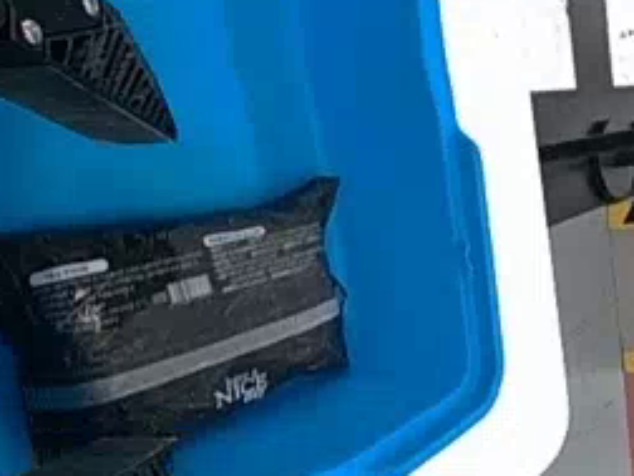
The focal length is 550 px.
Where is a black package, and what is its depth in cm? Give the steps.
Position in the image: (162, 321)
Endpoints: (13, 345), (338, 292)
Size in the image = √((338 − 13)² + (345 − 292)²) = 329 px
Actual size ≈ 11.9 cm
Depth = focal length × actual size ÷ size in the image = 550 × 11.9 ÷ 329 = 19.9 cm
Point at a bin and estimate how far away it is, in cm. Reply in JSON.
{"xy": [300, 69], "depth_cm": 25.1}
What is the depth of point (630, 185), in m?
2.235
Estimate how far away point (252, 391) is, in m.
0.209
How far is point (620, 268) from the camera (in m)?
2.177
